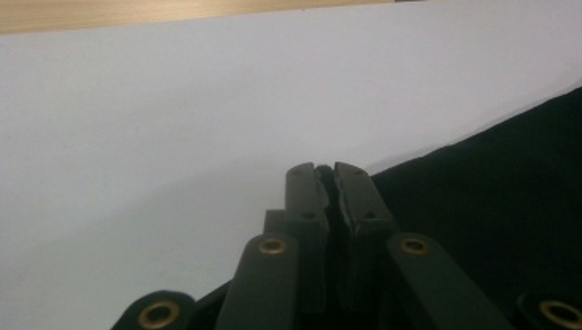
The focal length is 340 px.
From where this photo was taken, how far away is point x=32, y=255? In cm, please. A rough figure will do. That's 12 centimeters.
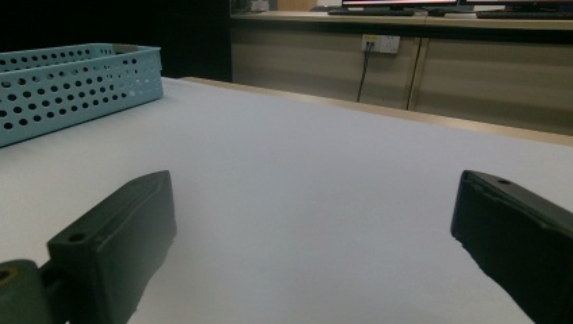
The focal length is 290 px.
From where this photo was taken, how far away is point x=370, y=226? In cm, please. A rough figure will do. That's 23 centimeters.
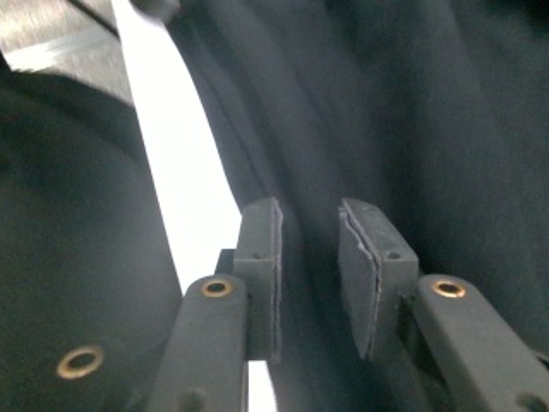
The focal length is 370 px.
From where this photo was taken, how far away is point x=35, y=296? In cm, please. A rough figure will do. That's 18 centimeters.
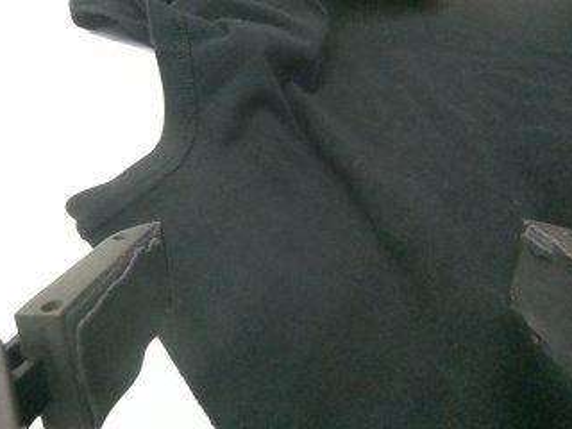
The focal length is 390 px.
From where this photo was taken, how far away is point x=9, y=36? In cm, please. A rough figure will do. That's 25 centimeters.
